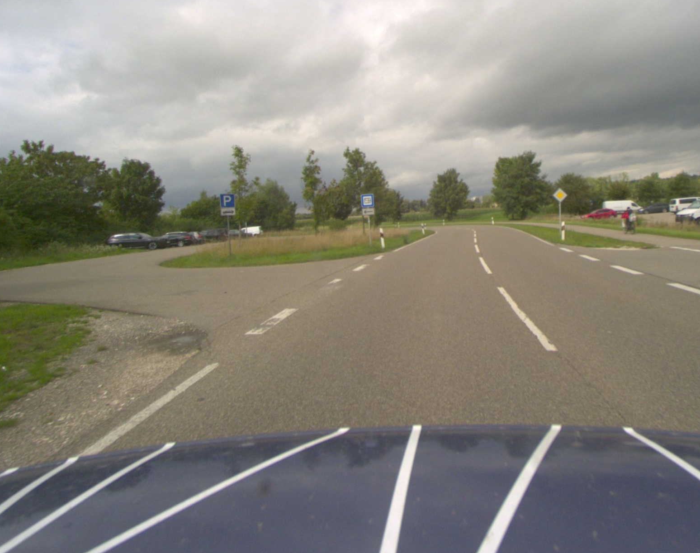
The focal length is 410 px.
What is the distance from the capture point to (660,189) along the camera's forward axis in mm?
54090

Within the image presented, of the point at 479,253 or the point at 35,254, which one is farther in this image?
the point at 35,254

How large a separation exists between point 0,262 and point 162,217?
44.3m

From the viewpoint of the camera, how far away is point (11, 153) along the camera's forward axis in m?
39.9

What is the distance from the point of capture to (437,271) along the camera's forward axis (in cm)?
1191

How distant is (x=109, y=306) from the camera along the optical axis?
32.6 feet

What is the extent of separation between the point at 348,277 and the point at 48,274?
14.5 meters

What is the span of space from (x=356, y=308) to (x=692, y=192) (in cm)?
6894

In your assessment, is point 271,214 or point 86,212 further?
point 271,214

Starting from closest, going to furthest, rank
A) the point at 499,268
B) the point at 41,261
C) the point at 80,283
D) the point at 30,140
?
the point at 499,268 < the point at 80,283 < the point at 41,261 < the point at 30,140

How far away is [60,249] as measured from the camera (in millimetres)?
29012

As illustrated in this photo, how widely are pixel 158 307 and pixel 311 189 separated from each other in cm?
1858

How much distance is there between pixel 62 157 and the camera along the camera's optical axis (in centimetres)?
4022

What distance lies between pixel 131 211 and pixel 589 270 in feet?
185

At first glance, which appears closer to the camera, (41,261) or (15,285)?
(15,285)

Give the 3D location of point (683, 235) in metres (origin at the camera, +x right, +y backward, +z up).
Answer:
(18.15, -19.55, 2.09)

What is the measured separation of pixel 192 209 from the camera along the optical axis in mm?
72225

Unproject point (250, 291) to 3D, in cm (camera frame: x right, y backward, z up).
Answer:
(-221, -1042, -29)

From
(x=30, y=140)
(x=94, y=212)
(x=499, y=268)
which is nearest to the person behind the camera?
(x=499, y=268)

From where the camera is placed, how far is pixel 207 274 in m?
15.0

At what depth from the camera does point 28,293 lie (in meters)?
13.5

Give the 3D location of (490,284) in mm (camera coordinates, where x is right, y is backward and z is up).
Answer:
(3396, -9434, -186)

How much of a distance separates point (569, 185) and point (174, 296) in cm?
7417
